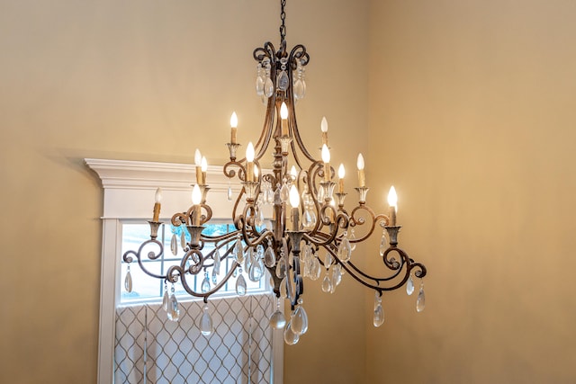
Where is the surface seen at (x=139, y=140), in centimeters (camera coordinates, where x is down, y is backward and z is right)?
(-25, -192, -72)

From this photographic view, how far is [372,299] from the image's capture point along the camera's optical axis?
2.42 metres

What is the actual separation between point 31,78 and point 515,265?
222 centimetres

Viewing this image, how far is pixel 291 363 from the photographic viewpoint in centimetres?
223

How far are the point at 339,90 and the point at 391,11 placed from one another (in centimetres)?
55

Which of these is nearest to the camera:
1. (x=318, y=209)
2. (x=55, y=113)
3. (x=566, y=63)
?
(x=318, y=209)

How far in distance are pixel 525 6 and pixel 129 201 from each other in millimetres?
1924

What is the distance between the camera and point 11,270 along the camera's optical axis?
5.51 feet

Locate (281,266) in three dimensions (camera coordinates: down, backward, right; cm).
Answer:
(18, -98, -2)

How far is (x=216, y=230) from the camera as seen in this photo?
2.15m

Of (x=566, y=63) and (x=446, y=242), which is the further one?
(x=446, y=242)

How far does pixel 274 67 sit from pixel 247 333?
57.2 inches

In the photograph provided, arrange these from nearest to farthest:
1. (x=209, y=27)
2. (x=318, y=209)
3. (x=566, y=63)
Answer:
(x=318, y=209) < (x=566, y=63) < (x=209, y=27)

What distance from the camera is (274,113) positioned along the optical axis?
1.27 meters

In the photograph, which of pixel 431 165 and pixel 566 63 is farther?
pixel 431 165

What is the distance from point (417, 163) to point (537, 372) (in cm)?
108

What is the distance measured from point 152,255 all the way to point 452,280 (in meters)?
1.46

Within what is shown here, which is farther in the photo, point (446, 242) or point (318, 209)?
point (446, 242)

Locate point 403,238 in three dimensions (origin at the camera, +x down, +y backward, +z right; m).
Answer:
(0.26, -2.21, 0.65)

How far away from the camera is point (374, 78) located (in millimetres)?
2477

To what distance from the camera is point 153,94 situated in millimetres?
1965

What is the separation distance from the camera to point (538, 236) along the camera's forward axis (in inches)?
61.6

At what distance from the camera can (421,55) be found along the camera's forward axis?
7.03 feet
